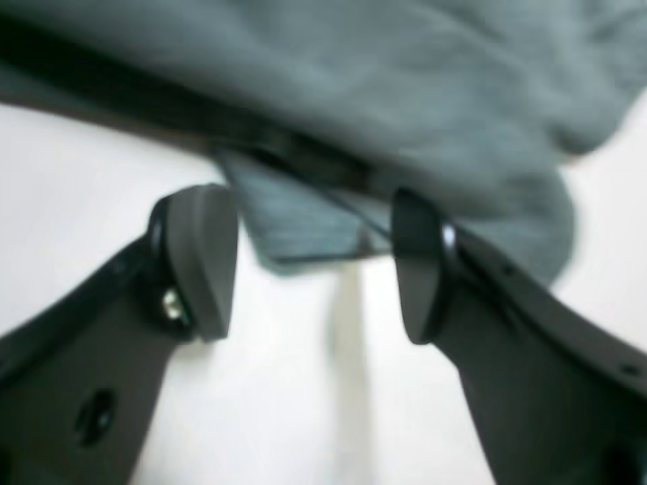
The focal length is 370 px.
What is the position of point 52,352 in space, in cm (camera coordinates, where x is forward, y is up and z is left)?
(5.6, -1.7, 4.2)

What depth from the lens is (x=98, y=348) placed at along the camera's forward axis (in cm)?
6.5

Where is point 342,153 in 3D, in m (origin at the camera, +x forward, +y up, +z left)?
(0.147, 0.035, -0.007)

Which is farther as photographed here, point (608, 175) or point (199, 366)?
point (608, 175)

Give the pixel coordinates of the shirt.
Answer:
(387, 81)

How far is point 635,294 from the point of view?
0.205m

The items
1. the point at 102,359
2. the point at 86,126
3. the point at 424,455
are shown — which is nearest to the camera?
the point at 102,359

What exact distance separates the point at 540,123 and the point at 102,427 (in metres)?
0.202

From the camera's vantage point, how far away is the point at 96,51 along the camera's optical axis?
11.8 centimetres

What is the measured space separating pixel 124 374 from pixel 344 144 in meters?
0.107

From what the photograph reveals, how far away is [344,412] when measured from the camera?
0.517ft

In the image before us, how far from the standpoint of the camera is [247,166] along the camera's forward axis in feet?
0.459

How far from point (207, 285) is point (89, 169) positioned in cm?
7.3

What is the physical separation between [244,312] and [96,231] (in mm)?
59

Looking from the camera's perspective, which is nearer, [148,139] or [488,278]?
[488,278]

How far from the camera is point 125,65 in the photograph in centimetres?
12.3

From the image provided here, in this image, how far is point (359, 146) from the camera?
0.144 metres

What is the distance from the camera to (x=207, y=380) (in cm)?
14.0
